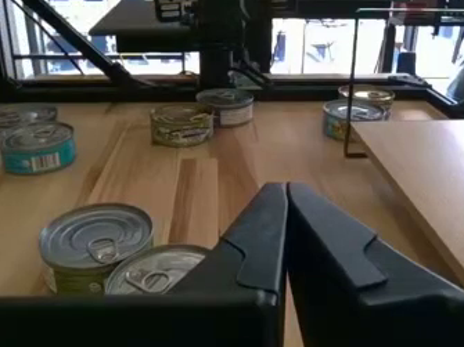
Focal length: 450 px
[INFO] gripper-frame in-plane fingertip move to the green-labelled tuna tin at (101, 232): 0.125 m to the left and 0.149 m down
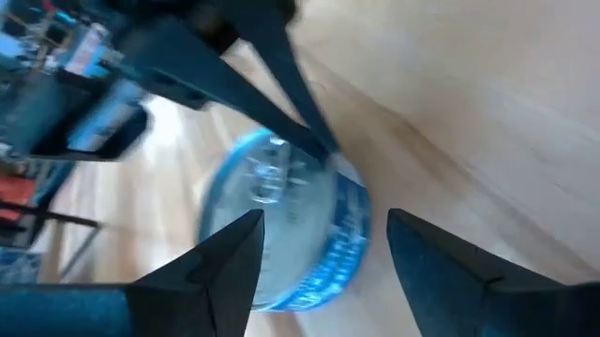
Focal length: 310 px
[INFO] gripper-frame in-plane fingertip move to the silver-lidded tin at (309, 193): 0.007 m to the left and 0.004 m up
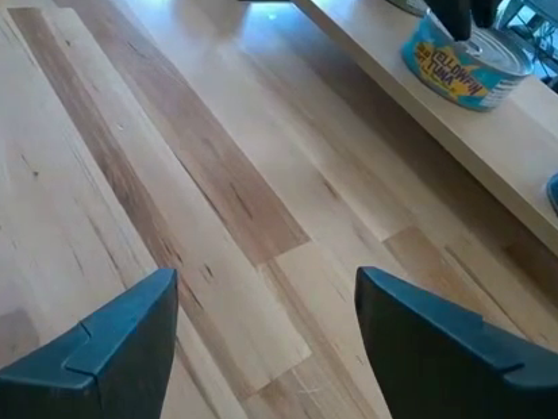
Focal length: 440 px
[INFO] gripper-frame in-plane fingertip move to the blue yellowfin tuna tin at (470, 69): 0.150 m to the right and 0.041 m up
